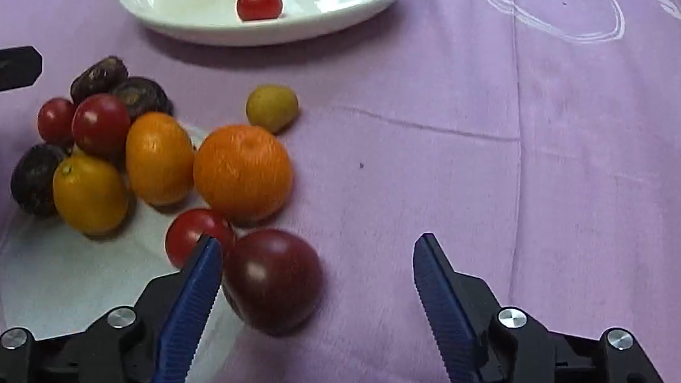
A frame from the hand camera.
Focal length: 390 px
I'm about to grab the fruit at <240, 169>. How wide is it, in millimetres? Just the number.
44
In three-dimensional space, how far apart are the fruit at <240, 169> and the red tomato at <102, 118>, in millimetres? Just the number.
73
